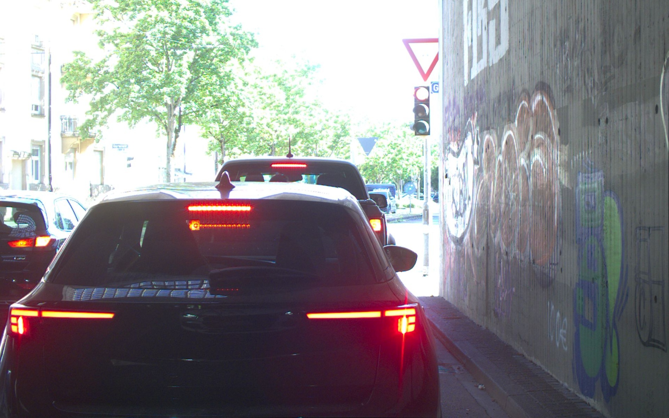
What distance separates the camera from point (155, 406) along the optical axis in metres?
4.26

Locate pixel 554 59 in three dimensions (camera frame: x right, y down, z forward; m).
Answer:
(1.69, -1.10, 9.07)

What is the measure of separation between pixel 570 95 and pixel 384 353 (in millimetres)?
4703

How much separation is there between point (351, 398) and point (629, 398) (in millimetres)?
3038

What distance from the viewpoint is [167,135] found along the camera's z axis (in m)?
67.5

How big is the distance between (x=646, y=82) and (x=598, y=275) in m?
1.49

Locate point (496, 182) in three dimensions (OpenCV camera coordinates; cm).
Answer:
(164, -23, 1198)

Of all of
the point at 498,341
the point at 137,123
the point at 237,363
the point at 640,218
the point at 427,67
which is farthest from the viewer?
the point at 137,123

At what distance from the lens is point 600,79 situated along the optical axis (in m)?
7.67

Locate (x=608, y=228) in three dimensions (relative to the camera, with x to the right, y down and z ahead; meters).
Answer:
(1.74, 0.15, 7.52)

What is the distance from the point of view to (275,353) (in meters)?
4.30

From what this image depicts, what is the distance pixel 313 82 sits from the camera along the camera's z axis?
7864cm

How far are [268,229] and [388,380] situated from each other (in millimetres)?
767

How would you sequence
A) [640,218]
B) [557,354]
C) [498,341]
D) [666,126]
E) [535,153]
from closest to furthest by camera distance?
[666,126]
[640,218]
[557,354]
[535,153]
[498,341]

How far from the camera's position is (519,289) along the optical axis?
35.1 feet

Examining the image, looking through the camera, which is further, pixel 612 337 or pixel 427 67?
pixel 427 67

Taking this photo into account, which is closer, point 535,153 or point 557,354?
point 557,354

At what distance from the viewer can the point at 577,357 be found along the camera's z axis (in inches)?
329

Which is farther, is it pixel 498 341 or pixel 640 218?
pixel 498 341

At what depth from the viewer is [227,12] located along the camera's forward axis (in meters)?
55.4

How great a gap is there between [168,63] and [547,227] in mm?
52051

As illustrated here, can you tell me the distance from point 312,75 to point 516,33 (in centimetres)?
6745

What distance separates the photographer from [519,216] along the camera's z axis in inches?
423
